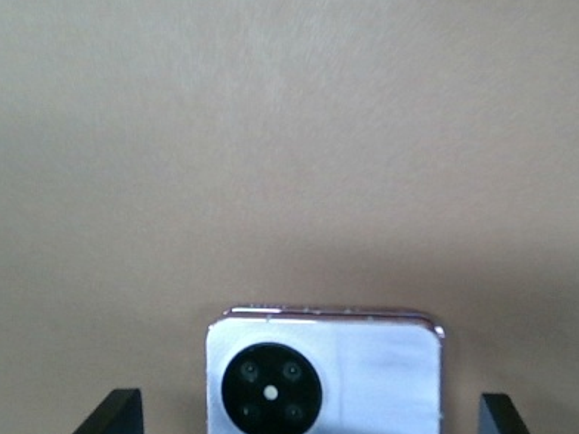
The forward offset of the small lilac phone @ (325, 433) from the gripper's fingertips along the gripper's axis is 1 cm.
